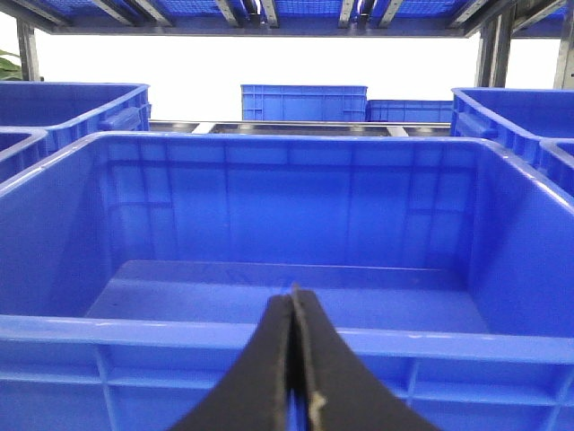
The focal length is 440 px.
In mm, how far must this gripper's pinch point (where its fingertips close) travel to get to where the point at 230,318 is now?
344

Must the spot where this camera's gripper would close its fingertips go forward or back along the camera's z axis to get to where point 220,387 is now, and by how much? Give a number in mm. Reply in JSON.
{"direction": "back", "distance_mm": 43}

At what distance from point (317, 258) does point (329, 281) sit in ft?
0.116

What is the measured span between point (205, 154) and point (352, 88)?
3.609ft

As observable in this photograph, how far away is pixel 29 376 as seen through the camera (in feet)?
0.667

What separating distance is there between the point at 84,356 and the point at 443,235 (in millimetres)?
410

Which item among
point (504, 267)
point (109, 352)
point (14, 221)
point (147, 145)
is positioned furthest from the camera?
point (147, 145)

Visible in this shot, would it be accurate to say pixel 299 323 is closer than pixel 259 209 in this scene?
Yes

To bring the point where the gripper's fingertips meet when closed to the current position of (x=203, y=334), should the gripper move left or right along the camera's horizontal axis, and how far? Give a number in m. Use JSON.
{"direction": "left", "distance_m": 0.038}

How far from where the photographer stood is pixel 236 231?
516 mm

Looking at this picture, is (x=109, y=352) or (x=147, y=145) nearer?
(x=109, y=352)

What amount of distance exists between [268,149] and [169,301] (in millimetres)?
192

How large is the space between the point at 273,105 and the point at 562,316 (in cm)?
129.6

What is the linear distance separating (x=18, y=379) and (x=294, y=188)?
332mm

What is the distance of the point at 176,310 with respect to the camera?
458 millimetres

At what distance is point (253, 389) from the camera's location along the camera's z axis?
7.2 cm

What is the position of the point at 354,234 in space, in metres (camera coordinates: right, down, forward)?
(0.081, 0.034, 0.510)

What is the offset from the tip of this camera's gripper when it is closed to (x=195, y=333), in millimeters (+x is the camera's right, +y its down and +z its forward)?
(-41, 23, 75)

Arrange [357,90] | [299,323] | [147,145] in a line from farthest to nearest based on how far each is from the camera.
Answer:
[357,90], [147,145], [299,323]

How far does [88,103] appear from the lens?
0.796 m

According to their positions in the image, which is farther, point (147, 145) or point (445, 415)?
point (147, 145)

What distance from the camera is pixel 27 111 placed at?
0.810 m

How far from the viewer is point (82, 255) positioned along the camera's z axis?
1.446 ft

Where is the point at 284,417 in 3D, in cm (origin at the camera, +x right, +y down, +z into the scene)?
(0.0, 3.1, 6.5)

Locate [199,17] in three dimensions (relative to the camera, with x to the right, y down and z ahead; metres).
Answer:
(-0.387, -0.856, 2.029)

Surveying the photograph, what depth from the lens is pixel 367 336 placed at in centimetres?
19.1

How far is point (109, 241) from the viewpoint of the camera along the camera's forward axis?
1.639 feet
